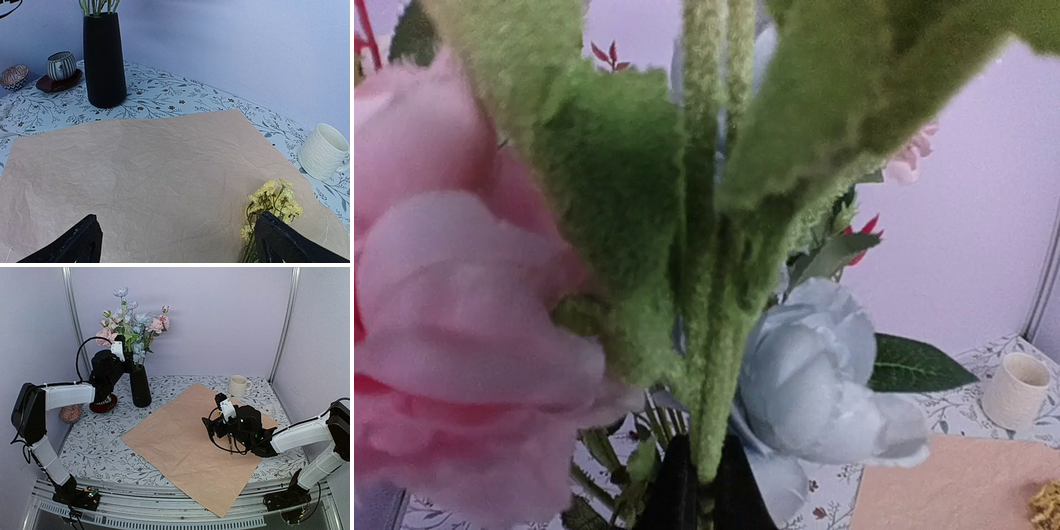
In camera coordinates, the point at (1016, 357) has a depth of 432 mm.
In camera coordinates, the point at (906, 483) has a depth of 356 mm.
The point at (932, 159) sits 411 mm from the camera.
